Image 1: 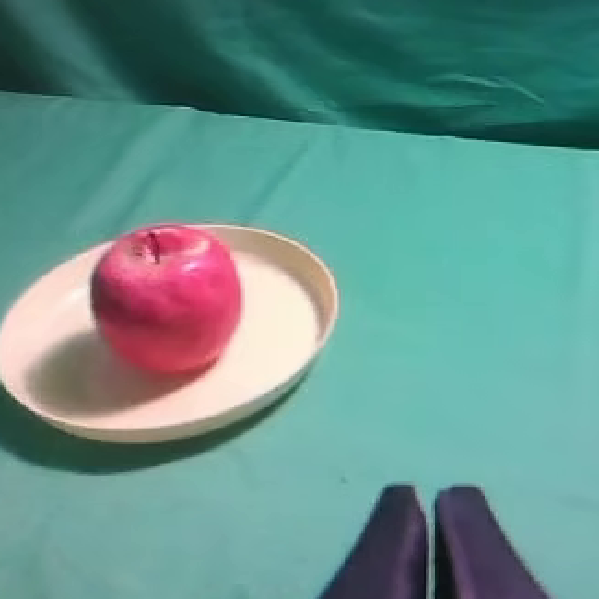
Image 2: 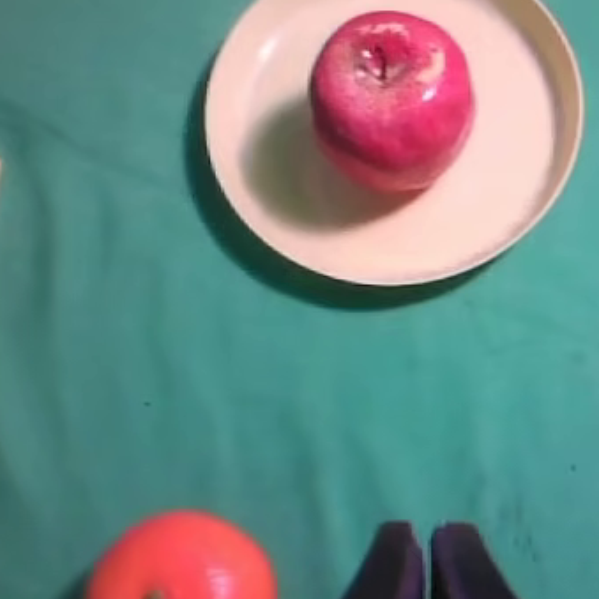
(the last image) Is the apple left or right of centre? right
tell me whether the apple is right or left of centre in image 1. left
